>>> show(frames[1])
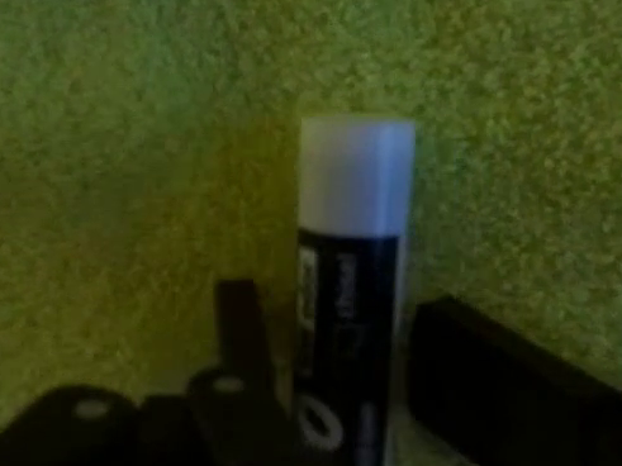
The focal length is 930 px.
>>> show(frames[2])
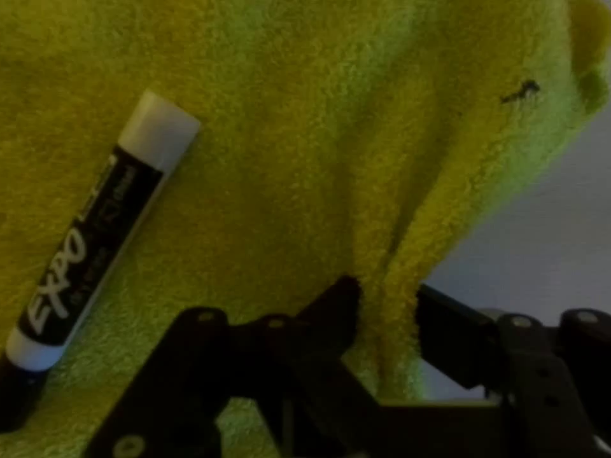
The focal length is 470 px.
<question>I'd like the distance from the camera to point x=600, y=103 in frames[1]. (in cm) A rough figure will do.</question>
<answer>15 centimeters</answer>
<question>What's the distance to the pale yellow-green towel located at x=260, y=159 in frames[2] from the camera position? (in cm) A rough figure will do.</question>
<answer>15 centimeters</answer>
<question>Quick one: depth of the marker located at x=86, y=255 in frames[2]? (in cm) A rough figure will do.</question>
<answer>14 centimeters</answer>
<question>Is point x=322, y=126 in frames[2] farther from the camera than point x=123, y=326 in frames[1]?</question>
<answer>no</answer>
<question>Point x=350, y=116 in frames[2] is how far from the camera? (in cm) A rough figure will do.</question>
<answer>15 centimeters</answer>
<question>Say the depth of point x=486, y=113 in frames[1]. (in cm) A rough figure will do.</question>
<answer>16 centimeters</answer>
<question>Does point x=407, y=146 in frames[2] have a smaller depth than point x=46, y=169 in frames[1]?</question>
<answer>yes</answer>
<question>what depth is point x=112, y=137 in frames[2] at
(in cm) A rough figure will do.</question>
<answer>15 centimeters</answer>
